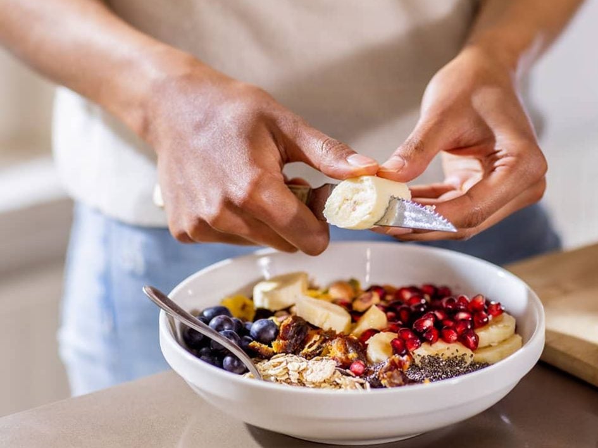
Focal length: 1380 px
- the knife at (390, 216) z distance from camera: 821 millimeters
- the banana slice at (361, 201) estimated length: 52 millimeters
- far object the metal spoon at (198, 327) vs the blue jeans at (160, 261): the blue jeans
